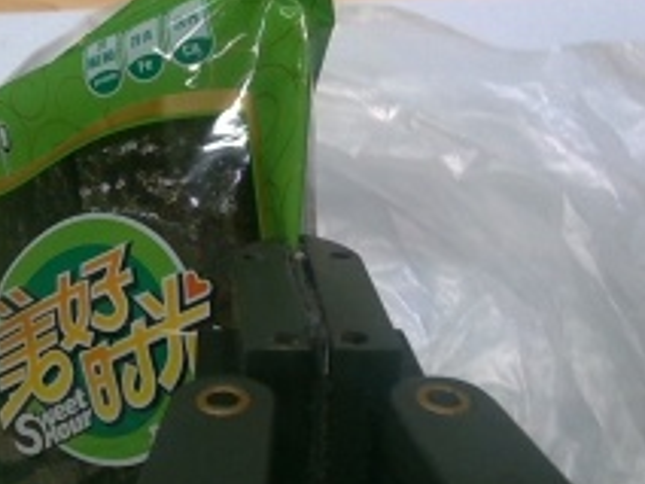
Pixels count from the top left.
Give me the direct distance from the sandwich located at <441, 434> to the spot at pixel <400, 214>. No sandwich in view, so I can't say.
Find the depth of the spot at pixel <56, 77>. approx. 13.2 cm
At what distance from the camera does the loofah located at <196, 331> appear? I don't see the loofah anywhere in the frame.
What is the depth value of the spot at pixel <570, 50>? approx. 22.2 cm
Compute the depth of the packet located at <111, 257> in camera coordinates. approx. 12.5 cm
